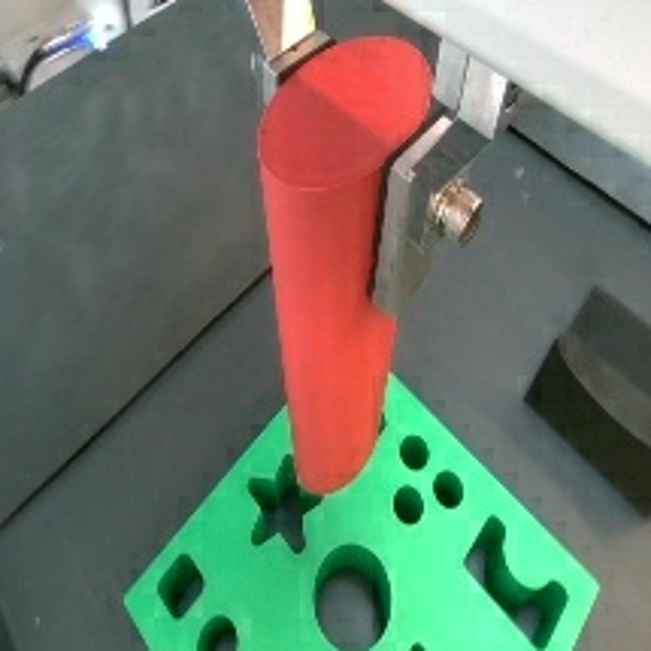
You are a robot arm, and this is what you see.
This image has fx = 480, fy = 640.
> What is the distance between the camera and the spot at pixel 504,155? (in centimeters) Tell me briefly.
57.9 centimetres.
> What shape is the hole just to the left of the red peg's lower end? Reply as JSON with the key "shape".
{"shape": "star"}
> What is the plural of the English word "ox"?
Oxen
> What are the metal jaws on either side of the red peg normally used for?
They are normally used for grasping and holding objects.
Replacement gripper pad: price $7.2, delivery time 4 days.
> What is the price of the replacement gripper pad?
The replacement gripper pad costs $7.2.
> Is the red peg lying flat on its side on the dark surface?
No, it isn't.
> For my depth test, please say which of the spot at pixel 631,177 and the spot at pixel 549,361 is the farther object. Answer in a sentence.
That's the spot at pixel 631,177.
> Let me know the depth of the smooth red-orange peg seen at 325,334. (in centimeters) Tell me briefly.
About 15.1 centimetres from the camera.
